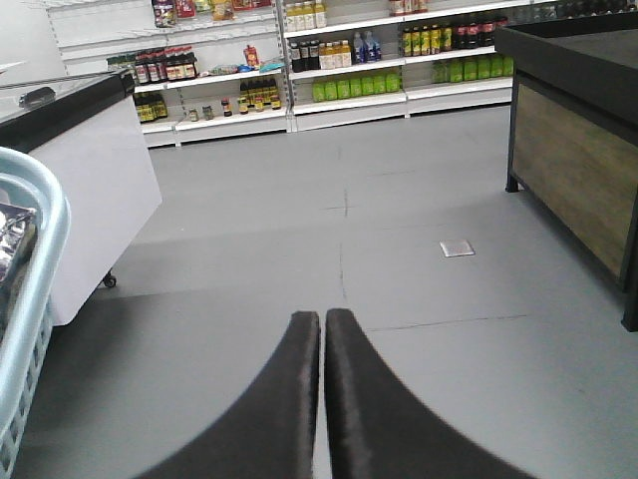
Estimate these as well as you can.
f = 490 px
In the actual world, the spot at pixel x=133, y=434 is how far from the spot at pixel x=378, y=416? 4.8 ft
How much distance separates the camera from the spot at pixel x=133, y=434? 4.4 ft
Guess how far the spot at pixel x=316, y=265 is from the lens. 6.6 ft
